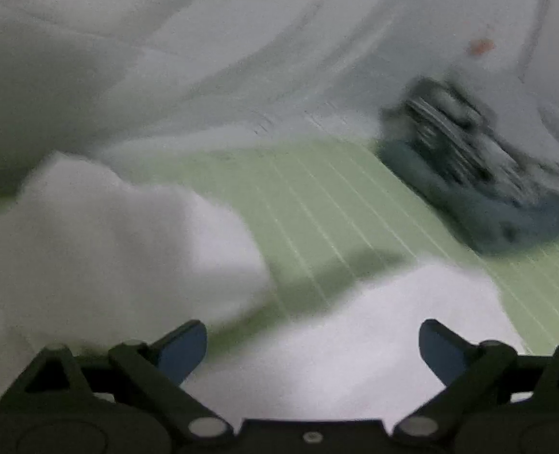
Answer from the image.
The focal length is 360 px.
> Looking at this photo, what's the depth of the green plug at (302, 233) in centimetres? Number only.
Not in view.
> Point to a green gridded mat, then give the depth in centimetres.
(405, 209), 41.3 cm
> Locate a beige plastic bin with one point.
No beige plastic bin in view.
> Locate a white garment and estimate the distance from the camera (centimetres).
(357, 335), 26.6 cm
